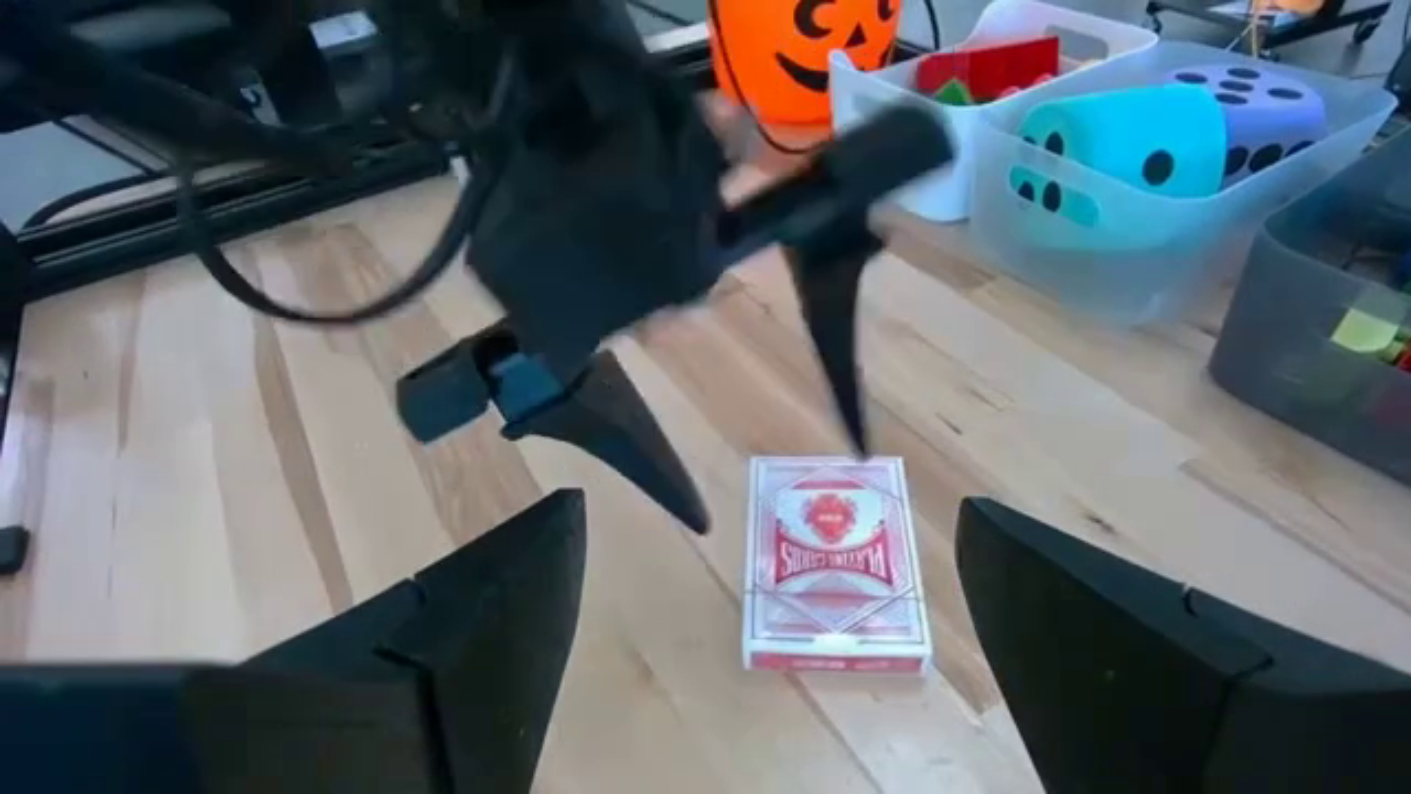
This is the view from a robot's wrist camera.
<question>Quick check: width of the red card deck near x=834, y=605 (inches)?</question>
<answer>2.5 in</answer>
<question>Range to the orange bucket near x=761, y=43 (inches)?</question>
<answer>21.8 in</answer>
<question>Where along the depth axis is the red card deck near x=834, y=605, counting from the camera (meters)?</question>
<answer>0.268 m</answer>
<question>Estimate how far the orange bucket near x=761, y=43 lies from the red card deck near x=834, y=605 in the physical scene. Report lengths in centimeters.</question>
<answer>45.3 cm</answer>
